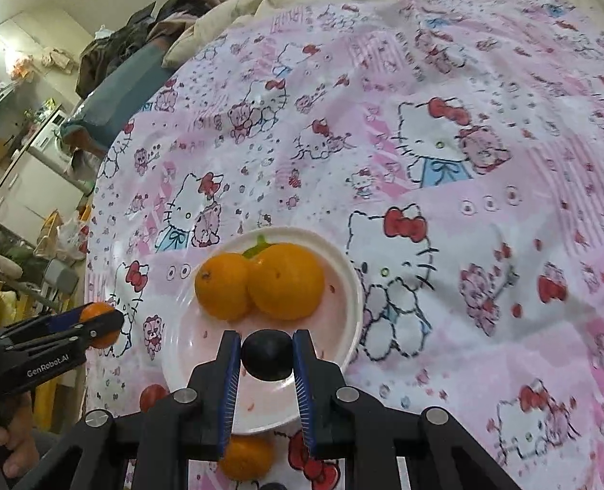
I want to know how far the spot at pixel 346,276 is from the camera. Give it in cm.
about 23.9 centimetres

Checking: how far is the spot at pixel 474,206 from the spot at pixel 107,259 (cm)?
about 50.5 centimetres

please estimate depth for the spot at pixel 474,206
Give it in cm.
about 22.2 centimetres

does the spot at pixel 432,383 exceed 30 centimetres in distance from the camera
no

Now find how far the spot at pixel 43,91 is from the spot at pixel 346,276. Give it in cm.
about 326.3 centimetres

